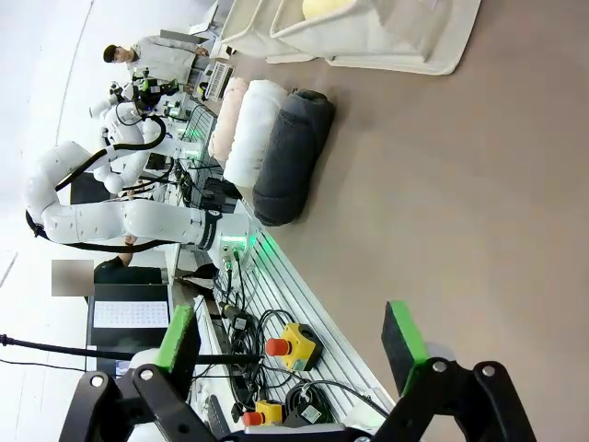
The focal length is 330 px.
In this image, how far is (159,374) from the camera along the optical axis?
3.76 inches

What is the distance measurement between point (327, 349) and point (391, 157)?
42.6 cm

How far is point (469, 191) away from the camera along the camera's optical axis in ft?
0.890

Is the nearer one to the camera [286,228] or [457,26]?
[457,26]

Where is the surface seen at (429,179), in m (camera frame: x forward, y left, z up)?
(0.316, -0.134, 0.049)

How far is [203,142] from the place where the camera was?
2.012 m

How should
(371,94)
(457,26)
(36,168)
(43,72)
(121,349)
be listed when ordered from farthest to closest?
1. (43,72)
2. (121,349)
3. (36,168)
4. (371,94)
5. (457,26)

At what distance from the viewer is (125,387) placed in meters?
0.094

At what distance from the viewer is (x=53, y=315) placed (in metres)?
2.630

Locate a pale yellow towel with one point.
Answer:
(324, 8)

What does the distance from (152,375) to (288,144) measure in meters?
0.405

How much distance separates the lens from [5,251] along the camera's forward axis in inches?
113.67

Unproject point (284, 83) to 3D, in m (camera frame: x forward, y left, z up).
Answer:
(0.662, 0.022, 0.304)

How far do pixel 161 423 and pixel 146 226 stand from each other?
0.888 m

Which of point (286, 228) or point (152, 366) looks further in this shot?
point (286, 228)

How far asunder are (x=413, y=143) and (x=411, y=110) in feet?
0.138

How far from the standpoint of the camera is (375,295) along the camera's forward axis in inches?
14.09

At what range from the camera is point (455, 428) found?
0.763 ft
